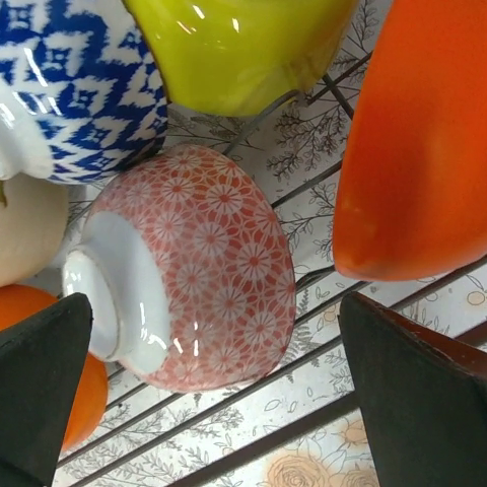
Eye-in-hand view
Please say which is farther from the gripper's fingertips: the yellow-green bowl near x=240, y=50 or the red patterned bowl near x=179, y=264.
=> the yellow-green bowl
In relation to the red patterned bowl near x=179, y=264, is the orange bowl near x=480, y=117 right or left in the image?
=> right
Against the orange bowl near x=480, y=117, is the red patterned bowl near x=179, y=264 nearer to or farther from the camera? Reply closer or farther.
=> farther
vertically in the picture, does the red patterned bowl near x=179, y=264 go down or up to reach the orange bowl near x=480, y=117?
=> up
